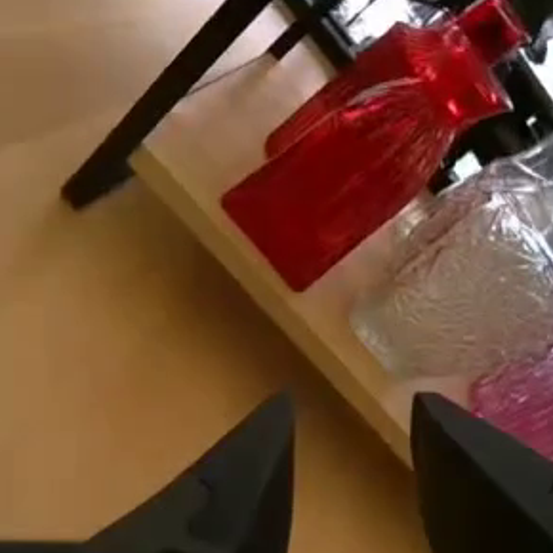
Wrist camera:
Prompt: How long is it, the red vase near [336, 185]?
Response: 4.5 inches.

